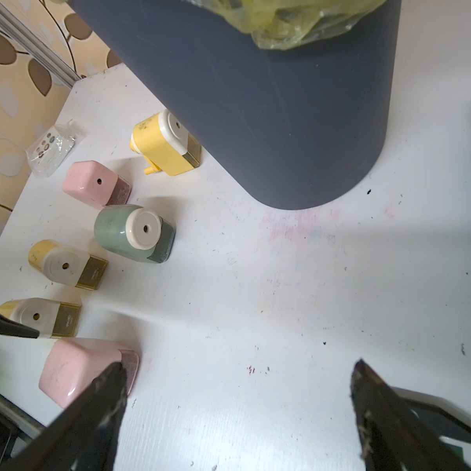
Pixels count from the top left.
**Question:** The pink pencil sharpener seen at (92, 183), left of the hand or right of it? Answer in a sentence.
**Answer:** The pink pencil sharpener seen at (92, 183) lies to the gripper's left.

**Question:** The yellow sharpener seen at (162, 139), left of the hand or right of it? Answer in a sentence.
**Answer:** The yellow sharpener seen at (162, 139) lies to the gripper's left.

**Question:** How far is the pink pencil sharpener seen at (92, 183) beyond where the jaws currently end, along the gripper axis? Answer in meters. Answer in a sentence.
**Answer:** Along the gripper's pointing direction, the pink pencil sharpener seen at (92, 183) lies ahead of the fingertips by 0.331 m.

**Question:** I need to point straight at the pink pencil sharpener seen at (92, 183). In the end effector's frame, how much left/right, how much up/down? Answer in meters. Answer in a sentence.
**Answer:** In the gripper's frame, pointing the fingers straight at the pink pencil sharpener seen at (92, 183) calls for a shift of 0.230 m to the left and 0.033 m down.

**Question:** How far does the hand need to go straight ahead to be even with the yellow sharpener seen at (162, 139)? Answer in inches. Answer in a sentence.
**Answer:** Along the gripper's pointing direction, the yellow sharpener seen at (162, 139) lies ahead of the fingertips by 12.2 in.

